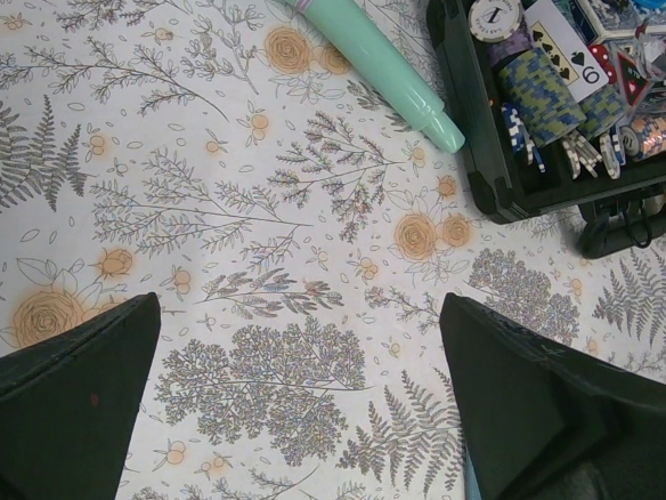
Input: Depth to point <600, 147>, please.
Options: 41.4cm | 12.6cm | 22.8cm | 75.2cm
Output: 41.4cm
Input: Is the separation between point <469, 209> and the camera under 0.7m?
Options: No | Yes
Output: Yes
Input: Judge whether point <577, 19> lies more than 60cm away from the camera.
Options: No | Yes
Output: No
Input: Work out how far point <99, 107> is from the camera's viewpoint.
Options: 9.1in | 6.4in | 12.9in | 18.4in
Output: 12.9in
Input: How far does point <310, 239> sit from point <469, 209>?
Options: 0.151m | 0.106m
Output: 0.151m
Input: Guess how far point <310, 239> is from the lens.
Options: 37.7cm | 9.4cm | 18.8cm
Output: 37.7cm
